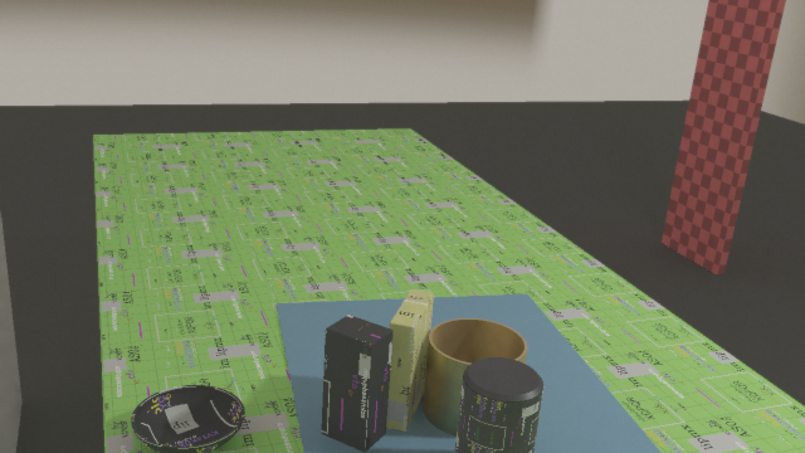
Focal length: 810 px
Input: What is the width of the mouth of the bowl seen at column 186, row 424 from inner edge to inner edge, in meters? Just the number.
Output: 0.103
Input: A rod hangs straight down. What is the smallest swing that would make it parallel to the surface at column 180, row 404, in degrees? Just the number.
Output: 43
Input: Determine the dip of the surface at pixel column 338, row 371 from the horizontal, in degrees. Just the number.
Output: 90
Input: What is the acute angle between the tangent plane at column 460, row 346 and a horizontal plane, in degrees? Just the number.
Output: 90
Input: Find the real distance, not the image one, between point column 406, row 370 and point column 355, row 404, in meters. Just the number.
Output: 0.063
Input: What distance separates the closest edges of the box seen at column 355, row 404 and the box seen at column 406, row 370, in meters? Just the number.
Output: 0.009
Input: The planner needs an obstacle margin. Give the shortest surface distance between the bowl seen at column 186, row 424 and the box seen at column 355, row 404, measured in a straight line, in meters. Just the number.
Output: 0.076
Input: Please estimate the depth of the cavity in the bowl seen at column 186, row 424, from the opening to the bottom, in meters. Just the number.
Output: 0.027
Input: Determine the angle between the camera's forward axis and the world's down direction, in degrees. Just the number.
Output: 69
